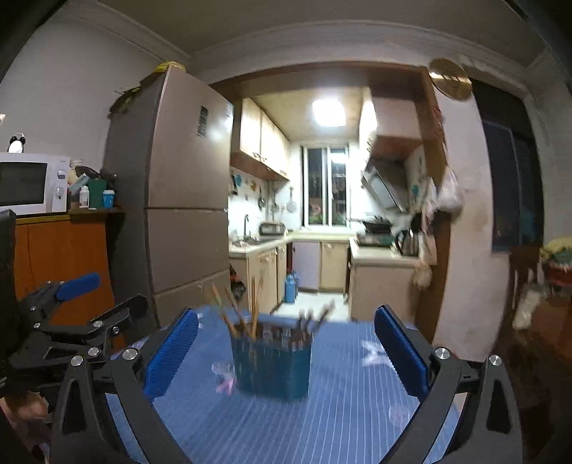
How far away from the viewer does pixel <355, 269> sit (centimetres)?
Approximately 145.6 centimetres.

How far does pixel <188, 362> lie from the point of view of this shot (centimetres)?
Approximately 43.3 centimetres.

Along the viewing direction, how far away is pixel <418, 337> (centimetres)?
Approximately 7.9 centimetres.

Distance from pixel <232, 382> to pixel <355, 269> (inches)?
Approximately 48.5 inches.

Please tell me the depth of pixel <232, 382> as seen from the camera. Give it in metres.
Approximately 0.381 metres.

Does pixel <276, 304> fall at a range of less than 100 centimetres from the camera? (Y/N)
N.

